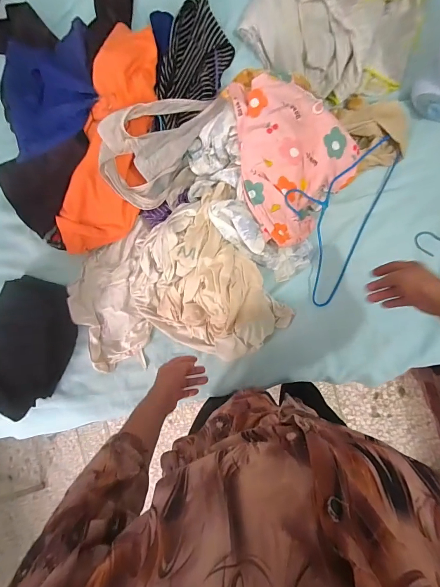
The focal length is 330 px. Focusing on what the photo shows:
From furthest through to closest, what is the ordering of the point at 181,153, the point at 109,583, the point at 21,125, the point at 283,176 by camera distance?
the point at 21,125, the point at 181,153, the point at 283,176, the point at 109,583

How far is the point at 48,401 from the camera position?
2.761ft

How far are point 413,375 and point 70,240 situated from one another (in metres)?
1.257

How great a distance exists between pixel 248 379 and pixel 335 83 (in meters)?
0.677

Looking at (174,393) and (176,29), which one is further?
(176,29)

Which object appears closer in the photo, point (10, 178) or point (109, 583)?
point (109, 583)

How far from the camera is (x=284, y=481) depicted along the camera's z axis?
241 mm

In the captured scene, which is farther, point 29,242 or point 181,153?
point 29,242

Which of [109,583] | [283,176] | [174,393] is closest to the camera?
[109,583]

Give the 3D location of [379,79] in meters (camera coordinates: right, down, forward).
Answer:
(0.346, -0.464, 0.707)

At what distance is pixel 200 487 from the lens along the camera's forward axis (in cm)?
25.6

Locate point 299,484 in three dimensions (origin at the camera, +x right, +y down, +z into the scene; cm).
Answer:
(5.8, 14.0, 23.8)

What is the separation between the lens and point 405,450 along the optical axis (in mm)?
1254

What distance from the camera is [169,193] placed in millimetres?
760

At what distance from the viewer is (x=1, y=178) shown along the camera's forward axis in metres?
0.802

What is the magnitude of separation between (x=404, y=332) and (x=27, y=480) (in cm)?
170.0

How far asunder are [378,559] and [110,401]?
0.760m

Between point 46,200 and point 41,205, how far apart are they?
1.7 centimetres

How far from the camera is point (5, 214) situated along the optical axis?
86.4 cm

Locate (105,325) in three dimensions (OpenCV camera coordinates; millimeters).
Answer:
(-289, 80, 822)

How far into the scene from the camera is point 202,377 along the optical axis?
643 mm

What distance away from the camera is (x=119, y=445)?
1.413 feet

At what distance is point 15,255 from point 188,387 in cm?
60.5
